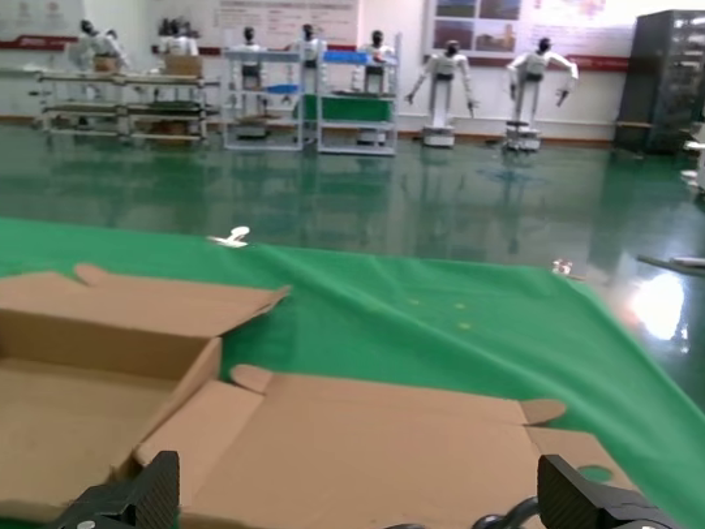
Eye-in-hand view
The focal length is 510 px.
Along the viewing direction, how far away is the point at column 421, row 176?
4.83 metres
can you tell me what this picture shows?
open cardboard packaging lies on a green cloth in front of a gripper, with several black and white robots standing along the far side of a room with a glossy green floor.
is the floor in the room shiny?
yes, it's shiny
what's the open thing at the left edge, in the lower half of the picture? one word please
box
